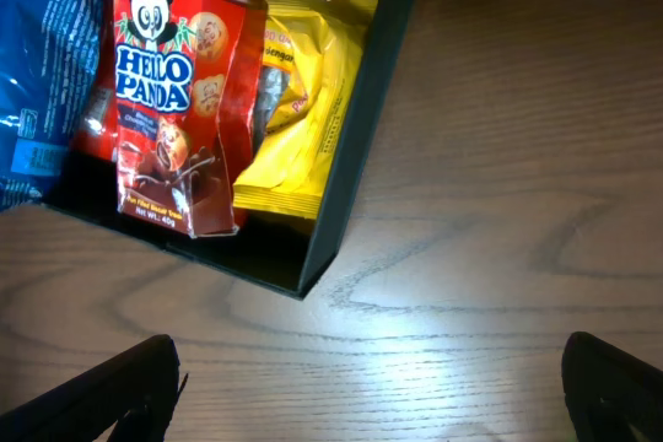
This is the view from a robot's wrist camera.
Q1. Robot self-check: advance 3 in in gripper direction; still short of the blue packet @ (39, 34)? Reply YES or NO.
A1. YES

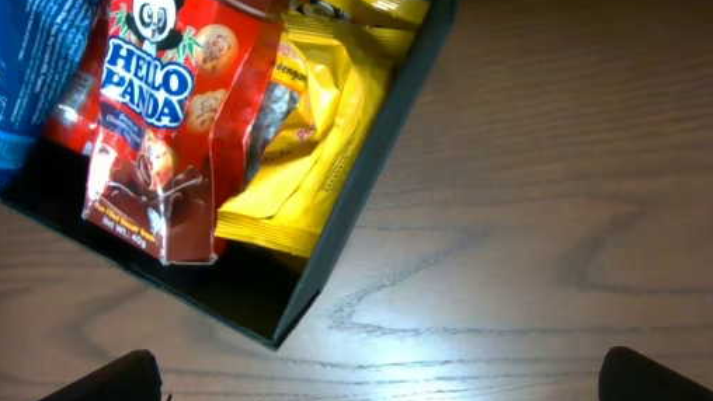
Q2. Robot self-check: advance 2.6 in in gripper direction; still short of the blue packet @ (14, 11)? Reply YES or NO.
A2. YES

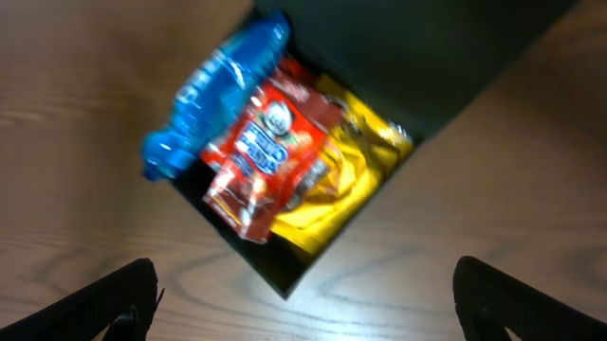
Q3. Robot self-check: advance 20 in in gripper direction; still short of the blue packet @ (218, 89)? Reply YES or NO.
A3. NO

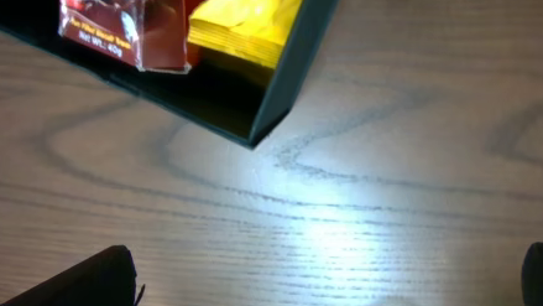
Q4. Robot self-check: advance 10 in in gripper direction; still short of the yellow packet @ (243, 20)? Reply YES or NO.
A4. NO

